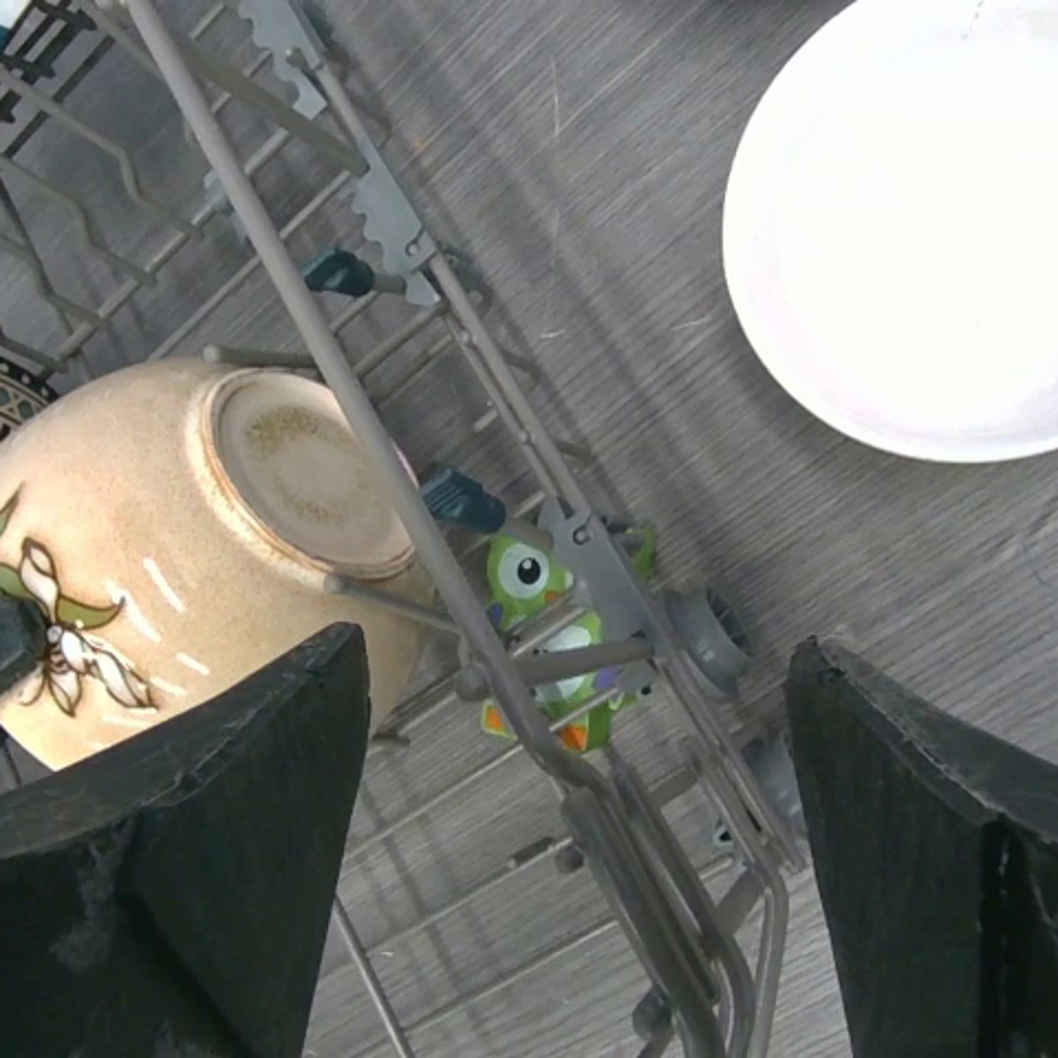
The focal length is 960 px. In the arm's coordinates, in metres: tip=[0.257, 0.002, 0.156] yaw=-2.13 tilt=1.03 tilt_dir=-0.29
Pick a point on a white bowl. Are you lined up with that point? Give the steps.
White bowl: at (1006, 197)
Where the gripper would land if lowered straight down: (779, 645)
Gap right in the image ~ 0.066 m
Gap up in the image ~ 0.105 m
Image right, in the arm's axes = (cos(yaw), sin(yaw)) = (cos(-2.13), sin(-2.13)) = (-0.531, -0.848)
Image up, in the arm's axes = (-sin(yaw), cos(yaw)) = (0.848, -0.531)
Move = gap right * image right + gap up * image up = 0.066 * (-0.531, -0.848) + 0.105 * (0.848, -0.531) = (0.054, -0.112) m
Goal = tip + move = (0.257, 0.002) + (0.054, -0.112) = (0.311, -0.110) m
Length of the move = sqrt(0.054**2 + (-0.112)**2) = 0.124 m
Lined up (within 0.02 m)? 0.124 >= 0.02, so no
